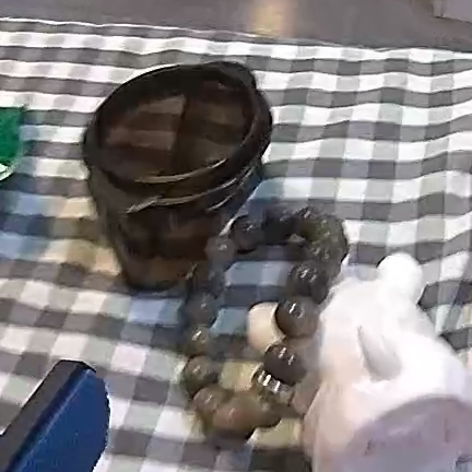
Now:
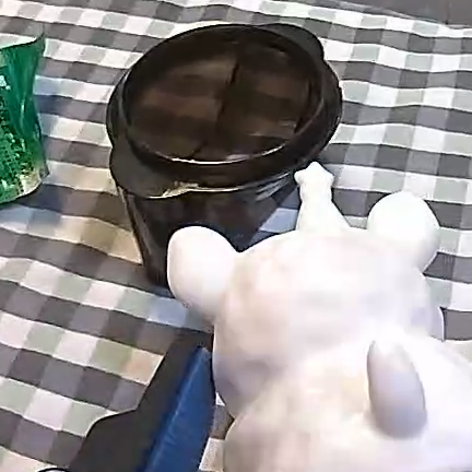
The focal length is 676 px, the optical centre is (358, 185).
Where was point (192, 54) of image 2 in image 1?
[148, 94]
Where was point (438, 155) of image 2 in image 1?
[368, 162]
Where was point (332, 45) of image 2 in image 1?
[270, 76]
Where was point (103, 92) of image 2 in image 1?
[76, 133]
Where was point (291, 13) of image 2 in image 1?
[233, 52]
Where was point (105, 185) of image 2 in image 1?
[84, 211]
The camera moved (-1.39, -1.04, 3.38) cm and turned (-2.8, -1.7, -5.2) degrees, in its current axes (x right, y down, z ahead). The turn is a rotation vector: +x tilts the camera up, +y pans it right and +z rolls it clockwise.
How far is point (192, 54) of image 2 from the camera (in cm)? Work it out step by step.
In image 1: (148, 94)
Lens distortion: too large to triangulate
Estimated depth ≈ 19.0 cm
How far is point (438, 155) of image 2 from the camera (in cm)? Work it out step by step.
In image 1: (368, 162)
Lens distortion: small
Corrected for the turn = (368, 162) rotated by (2.8, 1.7, 5.2) degrees = (392, 131)
Disparity in x = 392 − 438 = -46 px
Pixels from centre = 392 − 358 = 34 px
Depth = (focal length × move right − pixels from centre × move ahead) ÷ disparity = (676 × (-1.39) − 34 × 3.38) ÷ (-46) = (-939.64 − 114.92) ÷ (-46) = -1054.56 ÷ (-46) = 22.9 cm
